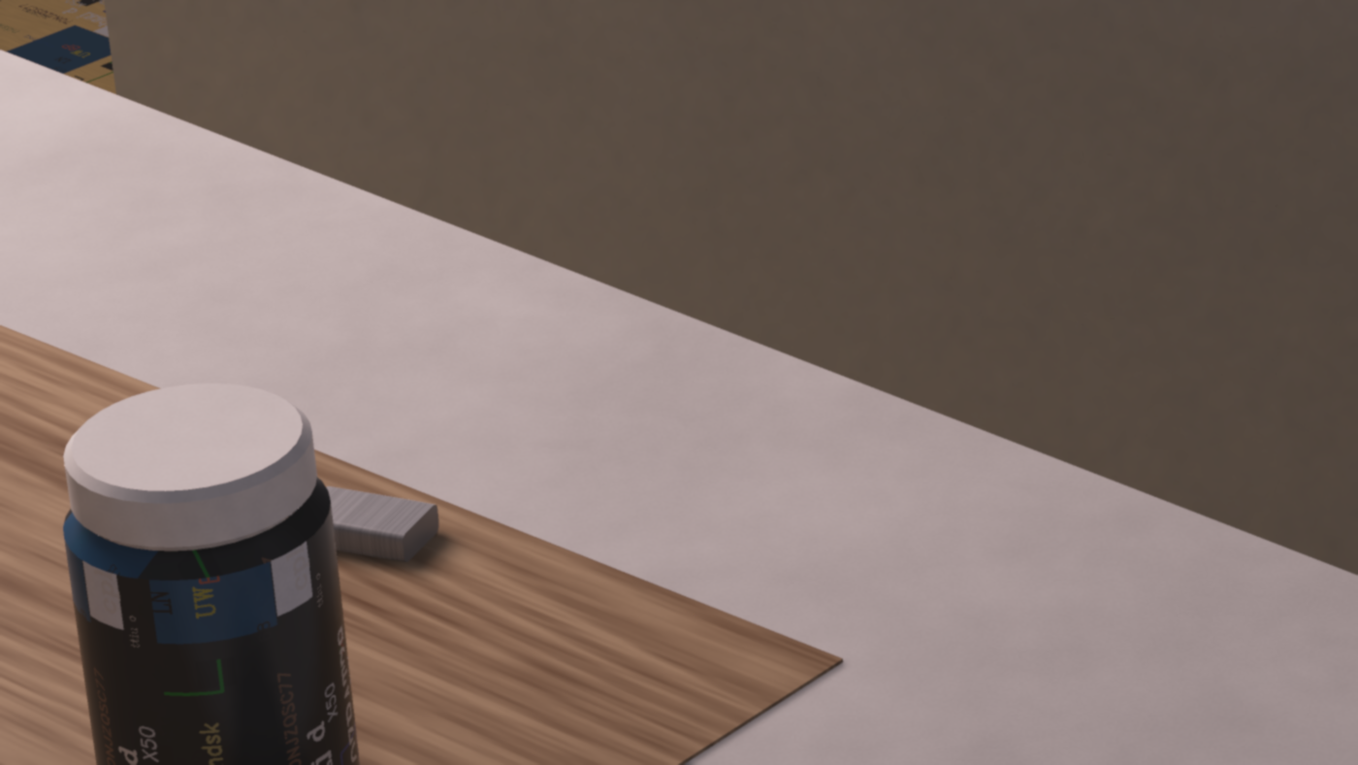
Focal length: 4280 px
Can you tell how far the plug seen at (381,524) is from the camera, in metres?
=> approx. 1.10 m
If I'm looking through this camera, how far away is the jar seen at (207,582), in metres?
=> approx. 0.94 m
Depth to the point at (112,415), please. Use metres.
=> approx. 0.97 m
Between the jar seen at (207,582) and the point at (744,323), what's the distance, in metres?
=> approx. 0.65 m
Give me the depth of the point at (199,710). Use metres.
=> approx. 0.96 m
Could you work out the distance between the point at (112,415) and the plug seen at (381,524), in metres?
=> approx. 0.14 m
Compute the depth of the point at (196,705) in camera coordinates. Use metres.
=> approx. 0.96 m
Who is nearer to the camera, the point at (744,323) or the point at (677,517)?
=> the point at (677,517)
